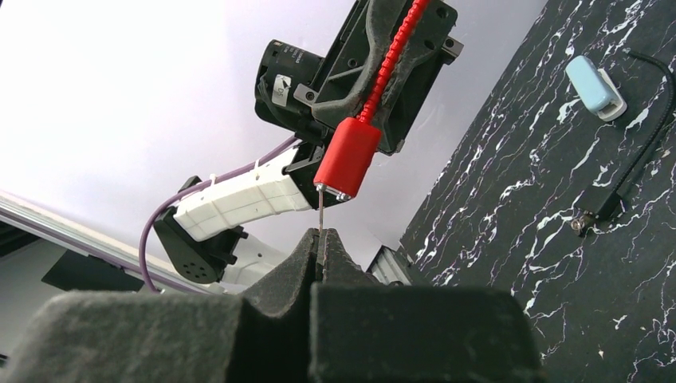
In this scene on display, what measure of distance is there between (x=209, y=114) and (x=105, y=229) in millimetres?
356

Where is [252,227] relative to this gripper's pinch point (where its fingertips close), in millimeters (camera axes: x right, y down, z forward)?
(-197, 58, 672)

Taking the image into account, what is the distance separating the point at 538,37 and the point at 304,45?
48.5 cm

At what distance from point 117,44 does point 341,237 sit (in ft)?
2.094

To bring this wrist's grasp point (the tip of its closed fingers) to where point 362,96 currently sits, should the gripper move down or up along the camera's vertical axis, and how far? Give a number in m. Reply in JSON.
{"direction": "up", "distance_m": 0.060}

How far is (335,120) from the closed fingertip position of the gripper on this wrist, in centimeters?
7.9

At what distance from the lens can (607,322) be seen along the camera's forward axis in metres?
0.331

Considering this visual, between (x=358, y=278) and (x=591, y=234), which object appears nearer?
(x=358, y=278)

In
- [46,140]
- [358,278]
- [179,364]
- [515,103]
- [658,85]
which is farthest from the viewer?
[46,140]

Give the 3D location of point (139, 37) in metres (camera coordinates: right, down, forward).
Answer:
(-0.409, -0.322, 0.701)

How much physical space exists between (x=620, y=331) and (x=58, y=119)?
3.221ft

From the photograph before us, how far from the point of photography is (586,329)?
0.345m

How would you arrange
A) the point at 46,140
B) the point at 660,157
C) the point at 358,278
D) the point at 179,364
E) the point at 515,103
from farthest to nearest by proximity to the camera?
the point at 46,140 > the point at 515,103 > the point at 660,157 > the point at 358,278 > the point at 179,364

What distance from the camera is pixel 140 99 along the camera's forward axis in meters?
0.727

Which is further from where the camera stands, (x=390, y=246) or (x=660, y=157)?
(x=390, y=246)

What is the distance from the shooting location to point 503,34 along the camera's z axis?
30.93 inches

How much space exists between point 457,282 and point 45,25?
916mm

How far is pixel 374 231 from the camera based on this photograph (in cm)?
86.2

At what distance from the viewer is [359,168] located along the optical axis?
0.146 m

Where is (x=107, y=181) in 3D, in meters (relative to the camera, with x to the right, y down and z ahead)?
(-0.511, -0.030, 0.756)

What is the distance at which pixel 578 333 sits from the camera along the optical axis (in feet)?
1.152

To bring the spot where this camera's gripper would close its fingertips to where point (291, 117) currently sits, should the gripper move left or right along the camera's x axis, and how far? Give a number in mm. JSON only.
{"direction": "left", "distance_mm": 36}

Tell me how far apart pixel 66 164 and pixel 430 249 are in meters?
0.791

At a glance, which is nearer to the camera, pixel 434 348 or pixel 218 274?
pixel 434 348

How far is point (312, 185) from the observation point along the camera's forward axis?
13.91 inches

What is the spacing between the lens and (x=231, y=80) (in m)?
0.741

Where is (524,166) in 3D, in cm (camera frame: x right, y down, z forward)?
(29.8, -4.6, 54.9)
